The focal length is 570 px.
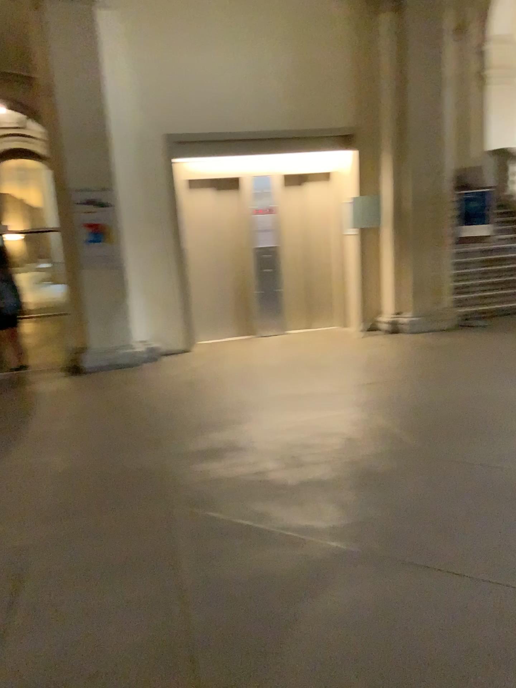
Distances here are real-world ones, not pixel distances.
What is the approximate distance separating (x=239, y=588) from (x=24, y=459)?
2234 millimetres

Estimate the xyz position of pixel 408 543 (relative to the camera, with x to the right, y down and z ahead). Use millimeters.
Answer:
(724, 985, 2730)

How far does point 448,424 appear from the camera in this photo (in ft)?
13.7

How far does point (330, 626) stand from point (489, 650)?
573 millimetres

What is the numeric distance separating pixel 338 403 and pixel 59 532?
8.49ft

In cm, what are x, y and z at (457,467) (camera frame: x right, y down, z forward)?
(122, 80, 348)

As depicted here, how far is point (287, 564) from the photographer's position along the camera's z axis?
104 inches

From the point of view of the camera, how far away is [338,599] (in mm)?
2369

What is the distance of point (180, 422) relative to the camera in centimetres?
468

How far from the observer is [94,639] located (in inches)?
88.0

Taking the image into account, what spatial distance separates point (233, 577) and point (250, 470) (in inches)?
45.4

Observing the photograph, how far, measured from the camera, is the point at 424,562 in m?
2.58

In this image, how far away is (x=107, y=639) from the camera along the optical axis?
7.31 ft

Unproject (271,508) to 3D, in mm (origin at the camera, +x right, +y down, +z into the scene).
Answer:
(81, 952, 3174)

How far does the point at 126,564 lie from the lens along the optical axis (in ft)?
8.91

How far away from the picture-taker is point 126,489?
11.5 ft
